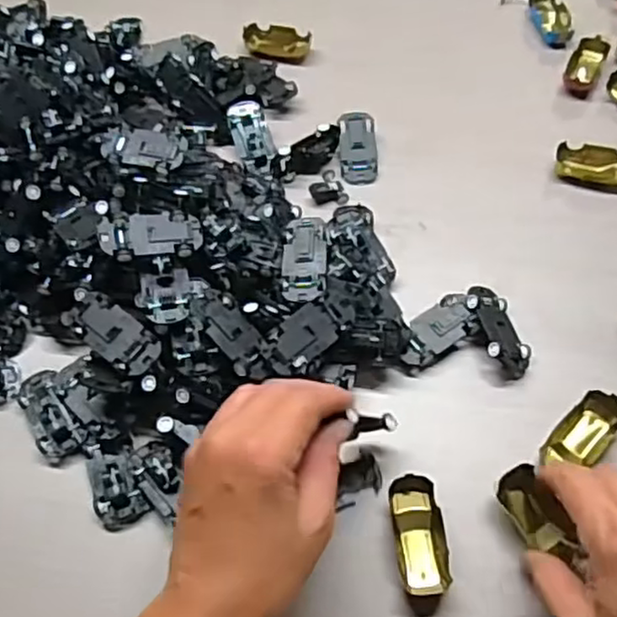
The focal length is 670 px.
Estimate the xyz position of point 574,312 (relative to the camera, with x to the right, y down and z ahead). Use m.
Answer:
(0.188, 0.003, 0.467)

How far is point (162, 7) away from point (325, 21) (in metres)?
0.165

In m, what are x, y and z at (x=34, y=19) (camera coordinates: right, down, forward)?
(-0.252, -0.265, 0.620)

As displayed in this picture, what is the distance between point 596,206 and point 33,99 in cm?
43.2

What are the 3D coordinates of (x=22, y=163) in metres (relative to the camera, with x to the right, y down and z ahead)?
(-0.198, -0.100, 0.466)

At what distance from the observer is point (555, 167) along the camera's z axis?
0.537 meters

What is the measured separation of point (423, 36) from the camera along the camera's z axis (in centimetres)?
64.2

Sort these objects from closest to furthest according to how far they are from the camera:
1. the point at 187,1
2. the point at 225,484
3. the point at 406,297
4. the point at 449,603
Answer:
1. the point at 225,484
2. the point at 449,603
3. the point at 406,297
4. the point at 187,1

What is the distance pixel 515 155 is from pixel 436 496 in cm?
30.5

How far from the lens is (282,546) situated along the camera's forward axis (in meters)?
0.289

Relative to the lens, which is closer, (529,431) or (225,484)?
(225,484)

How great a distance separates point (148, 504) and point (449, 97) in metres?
0.427

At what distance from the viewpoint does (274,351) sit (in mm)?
415

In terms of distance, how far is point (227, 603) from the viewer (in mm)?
279

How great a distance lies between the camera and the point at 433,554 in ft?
1.239

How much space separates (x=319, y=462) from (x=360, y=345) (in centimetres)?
11.1

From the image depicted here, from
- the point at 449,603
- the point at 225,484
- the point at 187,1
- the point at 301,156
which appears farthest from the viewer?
the point at 187,1

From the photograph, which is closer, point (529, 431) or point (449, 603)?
point (449, 603)

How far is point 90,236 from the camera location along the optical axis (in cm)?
42.8

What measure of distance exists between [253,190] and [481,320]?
0.204m

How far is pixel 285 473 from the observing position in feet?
0.978

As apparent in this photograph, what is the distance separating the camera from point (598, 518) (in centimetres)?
30.3

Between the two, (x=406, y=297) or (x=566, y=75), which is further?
(x=566, y=75)
